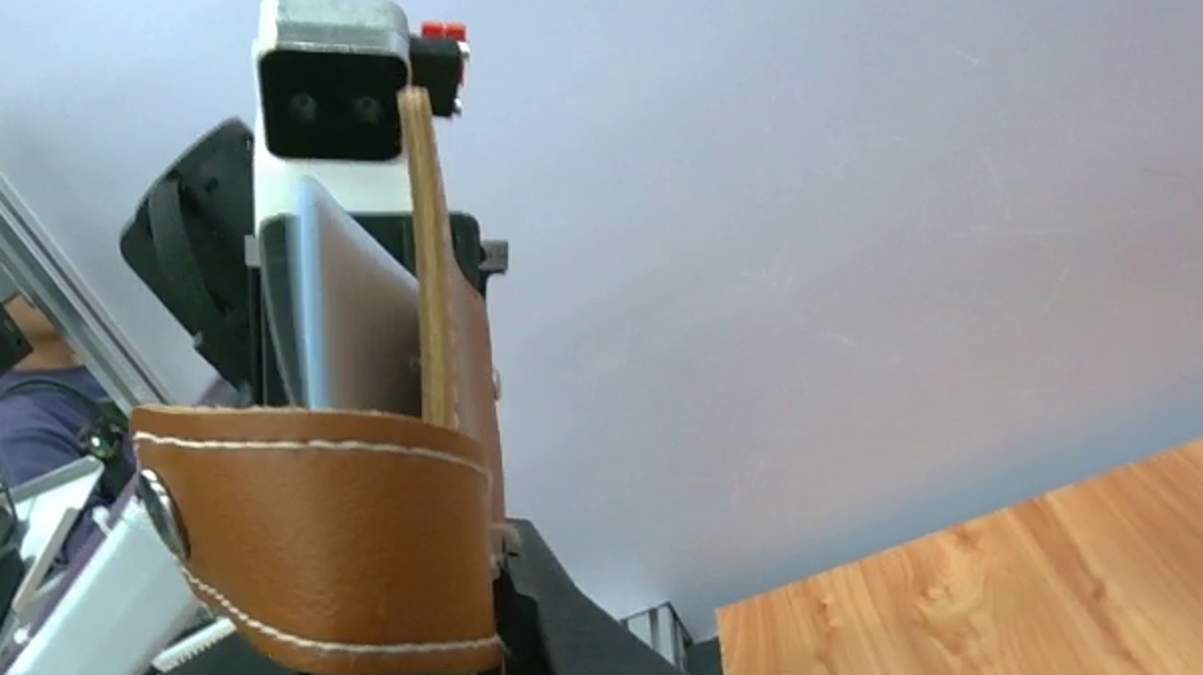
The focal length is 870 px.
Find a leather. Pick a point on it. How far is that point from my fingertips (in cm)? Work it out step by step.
Where the fingertips would meet: pixel (451, 540), depth ≈ 14.9 cm
Leather: pixel (332, 501), depth ≈ 8.1 cm
Forward = object depth - fingertip depth = 8.1 - 14.9 = -6.8 cm
Right of the fingertips ≈ -0.8 cm
Down from the fingertips ≈ -1.3 cm
Distance = √(forward² + right² + down²) = √((-6.8)² + (-0.8)² + (-1.3)²) = 7.0 cm
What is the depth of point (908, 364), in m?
0.65
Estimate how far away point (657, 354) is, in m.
0.67
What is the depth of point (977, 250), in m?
0.61
